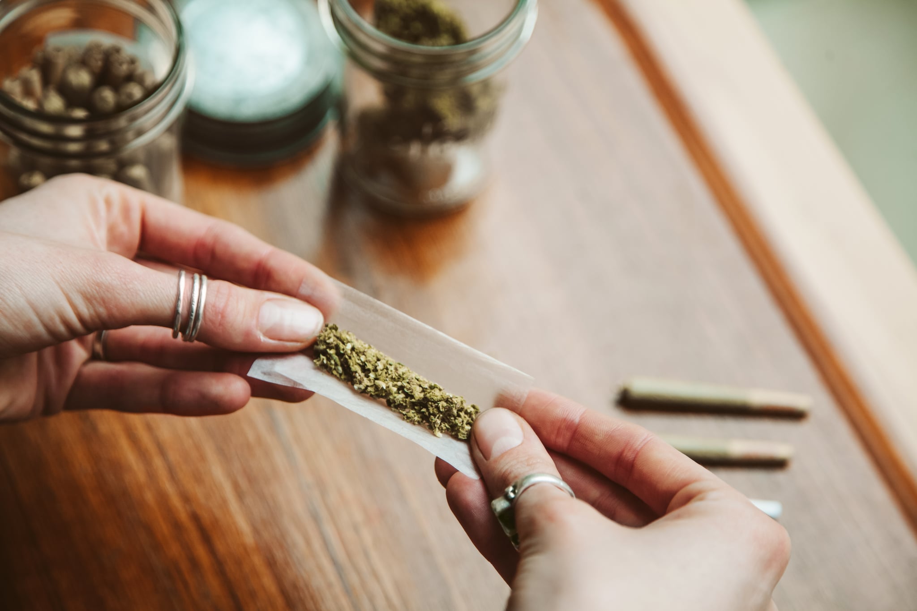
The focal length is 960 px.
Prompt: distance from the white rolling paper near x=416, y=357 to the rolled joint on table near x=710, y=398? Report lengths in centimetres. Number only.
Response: 11.0

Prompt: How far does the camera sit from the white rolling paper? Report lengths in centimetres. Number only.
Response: 30.0

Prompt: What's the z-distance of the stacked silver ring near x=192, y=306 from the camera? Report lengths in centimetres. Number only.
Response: 27.2

